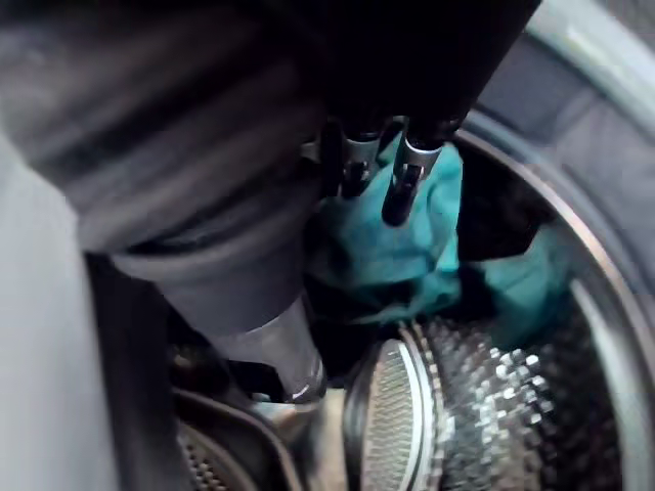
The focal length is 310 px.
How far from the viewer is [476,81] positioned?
0.068 meters

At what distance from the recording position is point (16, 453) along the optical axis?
5.1 centimetres

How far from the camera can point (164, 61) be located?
0.150 ft

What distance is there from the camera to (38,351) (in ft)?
0.140

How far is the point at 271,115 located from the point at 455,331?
11.3 centimetres

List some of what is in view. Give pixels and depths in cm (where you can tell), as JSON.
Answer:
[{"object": "dark garment", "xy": [490, 216]}, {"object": "perforated drum wall", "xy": [482, 410], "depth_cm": 12.4}, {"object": "teal cloth", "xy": [408, 246]}]

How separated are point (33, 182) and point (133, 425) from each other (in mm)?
54

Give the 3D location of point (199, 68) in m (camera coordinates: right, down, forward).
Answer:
(-0.019, -0.029, 0.048)

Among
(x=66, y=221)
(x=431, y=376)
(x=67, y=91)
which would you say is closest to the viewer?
(x=67, y=91)

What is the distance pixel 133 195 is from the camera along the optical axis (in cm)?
5.4

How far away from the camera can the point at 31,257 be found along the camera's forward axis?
63mm

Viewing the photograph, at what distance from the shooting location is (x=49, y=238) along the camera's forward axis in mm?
66

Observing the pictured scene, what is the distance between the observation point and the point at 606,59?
0.143m

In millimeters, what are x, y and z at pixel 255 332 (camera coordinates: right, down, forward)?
(-21, 25, 101)

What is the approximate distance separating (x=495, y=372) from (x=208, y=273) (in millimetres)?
115

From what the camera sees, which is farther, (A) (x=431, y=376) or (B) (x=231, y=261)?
(A) (x=431, y=376)

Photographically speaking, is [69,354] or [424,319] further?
[424,319]
